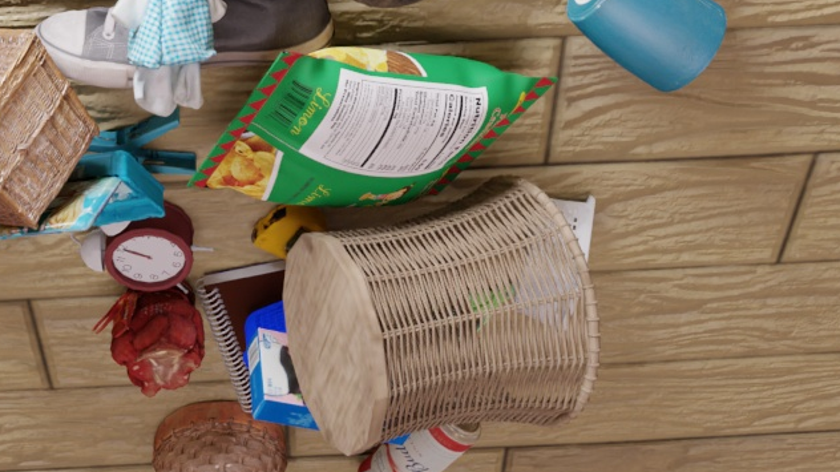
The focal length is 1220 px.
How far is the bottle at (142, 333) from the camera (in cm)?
117.8
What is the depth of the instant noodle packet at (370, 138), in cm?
100.8
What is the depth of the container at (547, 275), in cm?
113.0
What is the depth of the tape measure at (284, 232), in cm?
115.1
